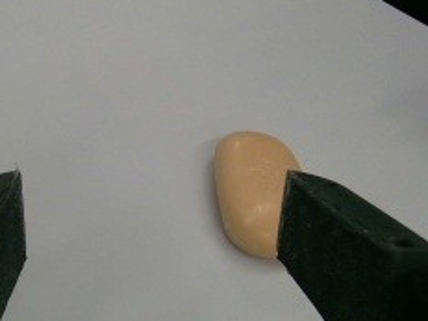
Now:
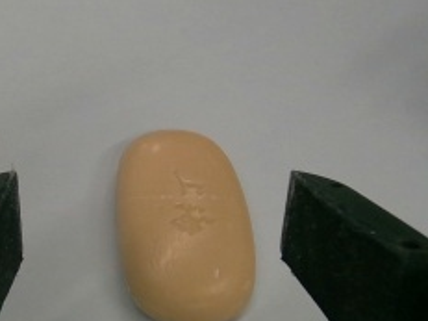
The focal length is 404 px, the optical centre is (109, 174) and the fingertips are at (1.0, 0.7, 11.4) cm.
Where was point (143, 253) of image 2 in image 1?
[235, 212]
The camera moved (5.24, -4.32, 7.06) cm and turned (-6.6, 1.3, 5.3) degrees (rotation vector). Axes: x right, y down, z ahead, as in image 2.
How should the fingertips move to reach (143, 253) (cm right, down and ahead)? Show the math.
Match in image 1: (235, 212)
Lens distortion: small
Corrected for the turn = (235, 212) rotated by (6.6, -1.3, -5.3) degrees = (226, 154)
Shift in y = 154 - 253 = -99 px
Pixels from centre = 154 - 174 = -20 px
Depth = (focal length * move down - pixels from centre * move ahead) / shift = (404 * (-4.32) - (-20) * 7.06) / (-99) = (-1745.28 - (-141.2)) / (-99) = -1604.08 / (-99) = 16.2 cm
Right of the camera = (x - centre x) * depth / focal length = (143 - 109) * 16.2 / 404 = 1.4 cm
Down from the camera = (y - centre y) * depth / focal length = (253 - 174) * 16.2 / 404 = 3.2 cm
Offset = (right, down, depth) - fingertips = (1.4, 3.2, 16.2) - (1.0, 0.7, 11.4) = (0.4, 2.5, 4.8) cm
Between the fingers? no
